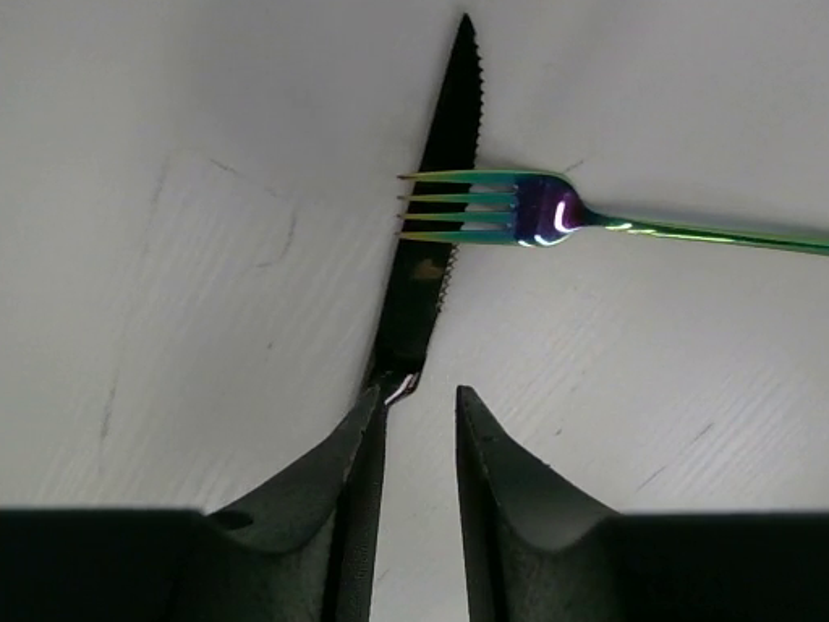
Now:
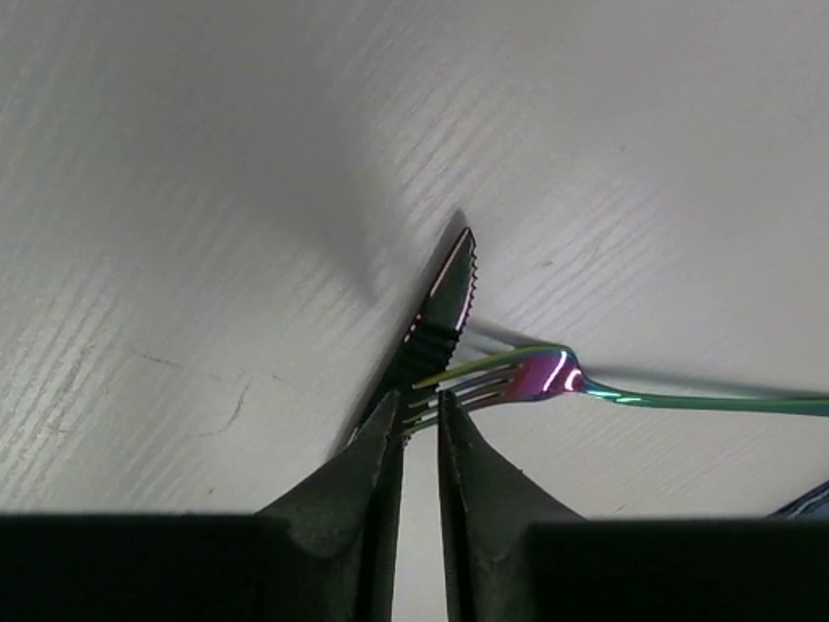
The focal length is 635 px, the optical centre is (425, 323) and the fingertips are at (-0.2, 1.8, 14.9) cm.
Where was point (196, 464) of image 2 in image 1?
[257, 305]
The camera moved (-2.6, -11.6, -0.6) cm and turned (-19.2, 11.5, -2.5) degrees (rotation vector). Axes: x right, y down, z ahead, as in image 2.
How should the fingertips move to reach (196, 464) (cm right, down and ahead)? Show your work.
Same point in image 1: (257, 305)
Lens distortion: small
Corrected for the turn = (257, 305) rotated by (19.2, -11.5, 2.5) degrees = (97, 58)
Disparity in y = 58 - 464 = -406 px
Pixels from centre = 58 - 323 = -265 px
Depth = (focal length × move down - pixels from centre × move ahead) / disparity = (635 × (-11.6) - (-265) × (-0.6)) / (-406) = (-7366 - 159) / (-406) = -7525 / (-406) = 18.5 cm
Right of the camera = (x - centre x) × depth / focal length = (196 - 425) × 18.5 / 635 = -6.7 cm
Down from the camera = (y - centre y) × depth / focal length = (464 - 323) × 18.5 / 635 = 4.1 cm
From the fingertips = (right, down, depth) - fingertips = (-6.7, 4.1, 18.5) - (-0.2, 1.8, 14.9) = (-6.5, 2.3, 3.6) cm
Would closing now pinch that exact spot? no
